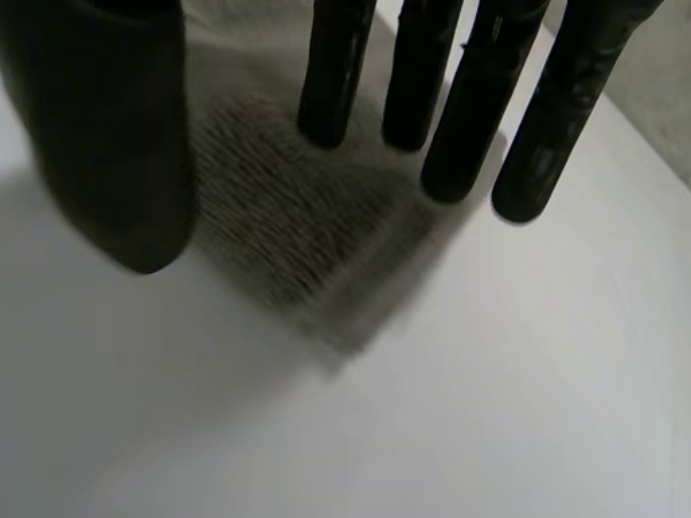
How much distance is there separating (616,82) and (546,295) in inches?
16.66

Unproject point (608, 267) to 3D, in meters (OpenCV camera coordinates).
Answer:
(0.161, 0.005, 0.322)

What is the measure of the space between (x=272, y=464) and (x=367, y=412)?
3.5cm

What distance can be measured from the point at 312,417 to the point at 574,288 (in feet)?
0.614

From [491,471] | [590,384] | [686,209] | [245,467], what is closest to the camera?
[245,467]

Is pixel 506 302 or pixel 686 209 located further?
pixel 686 209

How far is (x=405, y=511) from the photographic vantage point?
14.8 centimetres

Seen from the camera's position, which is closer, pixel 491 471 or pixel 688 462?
pixel 491 471

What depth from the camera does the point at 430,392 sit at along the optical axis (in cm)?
17.5

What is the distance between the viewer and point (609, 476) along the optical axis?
0.710ft

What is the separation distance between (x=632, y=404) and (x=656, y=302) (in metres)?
0.114

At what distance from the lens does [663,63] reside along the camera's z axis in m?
0.536

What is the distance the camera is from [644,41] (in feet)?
1.750

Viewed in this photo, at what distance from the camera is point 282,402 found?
14.2cm

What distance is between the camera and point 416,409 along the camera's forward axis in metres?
0.168

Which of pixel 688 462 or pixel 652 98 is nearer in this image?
pixel 688 462

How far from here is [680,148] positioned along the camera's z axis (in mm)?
566

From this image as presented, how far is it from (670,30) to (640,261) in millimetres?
306

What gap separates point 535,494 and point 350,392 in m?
0.083

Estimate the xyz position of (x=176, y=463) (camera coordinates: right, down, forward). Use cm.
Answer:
(-3.8, 4.6, 12.0)

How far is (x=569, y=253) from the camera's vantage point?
29.5 cm

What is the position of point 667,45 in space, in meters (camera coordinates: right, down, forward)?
(0.328, -0.218, 0.526)

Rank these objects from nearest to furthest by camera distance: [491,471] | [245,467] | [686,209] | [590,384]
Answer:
[245,467]
[491,471]
[590,384]
[686,209]
